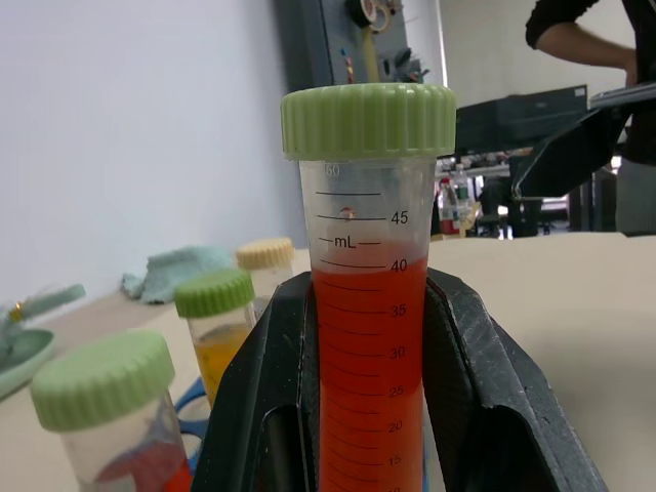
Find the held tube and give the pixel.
column 363, row 337

